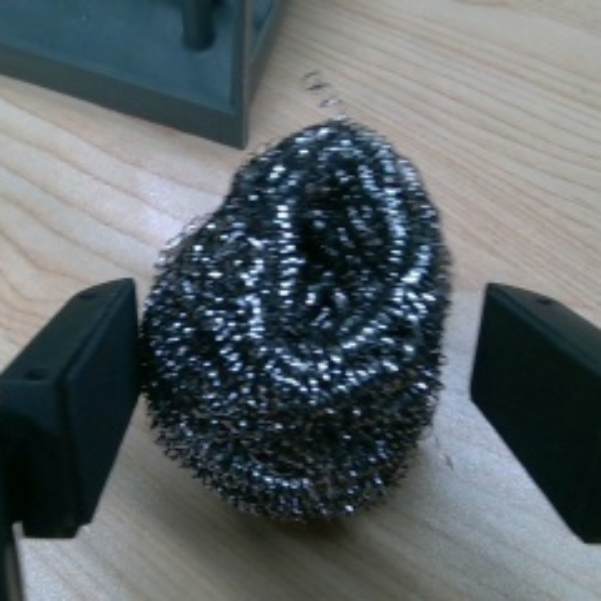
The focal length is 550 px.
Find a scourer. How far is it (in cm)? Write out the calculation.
Pixel: (296, 299)
Opposite edges: (147, 304), (441, 329)
Apparent size = √((441 - 147)² + (329 - 304)²) = 295 px
Actual size ≈ 4.5 cm
Distance from the camera = focal length × actual size / apparent size = 550 × 4.5 / 295 = 8.4 cm
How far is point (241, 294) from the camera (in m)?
0.079
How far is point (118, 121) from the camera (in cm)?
16.0
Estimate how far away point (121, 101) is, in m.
0.157
